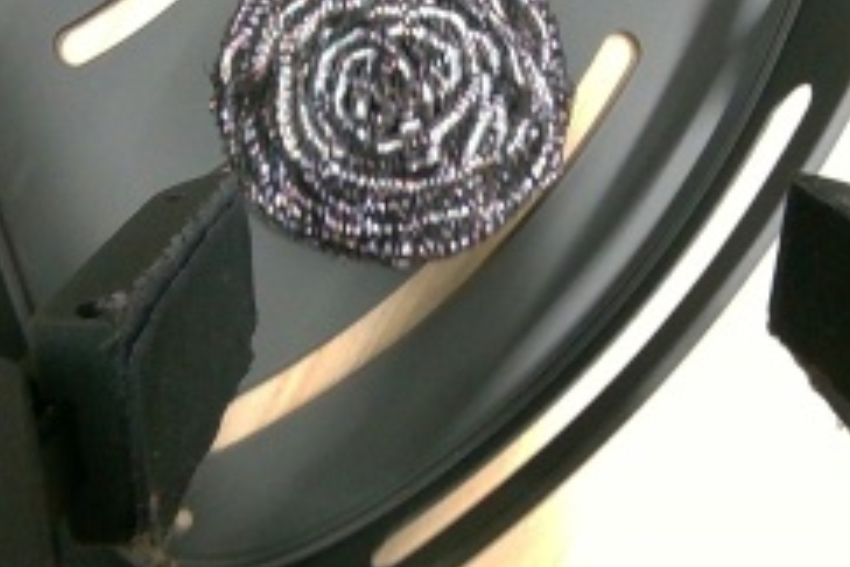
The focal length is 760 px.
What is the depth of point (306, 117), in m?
0.11
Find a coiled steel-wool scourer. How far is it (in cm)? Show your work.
Pixel: (393, 82)
Opposite edges: (234, 156), (554, 23)
Apparent size = √((554 - 234)² + (156 - 23)²) = 347 px
Actual size ≈ 5.4 cm
Distance from the camera = focal length × actual size / apparent size = 760 × 5.4 / 347 = 11.8 cm
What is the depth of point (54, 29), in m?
0.15
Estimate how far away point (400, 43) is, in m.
0.11
